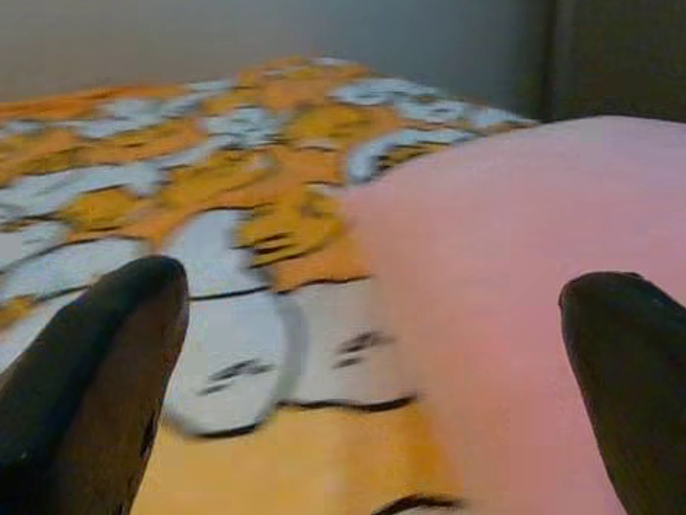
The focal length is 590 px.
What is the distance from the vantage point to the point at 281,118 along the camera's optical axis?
0.826 metres

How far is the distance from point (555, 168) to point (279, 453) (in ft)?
0.667

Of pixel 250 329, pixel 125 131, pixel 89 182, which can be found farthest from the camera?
pixel 125 131

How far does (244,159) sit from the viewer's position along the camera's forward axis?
28.00 inches

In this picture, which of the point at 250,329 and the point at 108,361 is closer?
the point at 108,361

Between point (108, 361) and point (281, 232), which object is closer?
point (108, 361)

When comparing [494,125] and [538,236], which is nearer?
[538,236]

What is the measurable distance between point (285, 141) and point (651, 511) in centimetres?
70.5

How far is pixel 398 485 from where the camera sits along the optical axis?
0.930 feet

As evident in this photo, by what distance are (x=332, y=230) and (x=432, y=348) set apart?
287 mm

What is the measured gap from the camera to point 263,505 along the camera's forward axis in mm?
285

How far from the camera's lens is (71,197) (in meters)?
0.667

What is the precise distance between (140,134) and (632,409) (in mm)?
859

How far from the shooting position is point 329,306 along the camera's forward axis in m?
0.421

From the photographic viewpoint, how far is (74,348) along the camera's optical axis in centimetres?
6.9

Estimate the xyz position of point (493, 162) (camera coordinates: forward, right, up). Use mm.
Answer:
(324, 82, 52)

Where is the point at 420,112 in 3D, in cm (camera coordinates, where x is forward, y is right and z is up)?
(79.1, 10.4, 19.4)

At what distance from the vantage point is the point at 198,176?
2.242ft

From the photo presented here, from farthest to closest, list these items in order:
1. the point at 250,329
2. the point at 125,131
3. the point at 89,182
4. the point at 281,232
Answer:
the point at 125,131 → the point at 89,182 → the point at 281,232 → the point at 250,329

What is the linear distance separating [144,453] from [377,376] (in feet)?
0.896

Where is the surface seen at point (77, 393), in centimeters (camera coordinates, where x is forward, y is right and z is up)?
(6.3, -2.8, -1.5)

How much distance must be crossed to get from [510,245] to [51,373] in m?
0.212

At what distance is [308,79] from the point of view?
992 millimetres
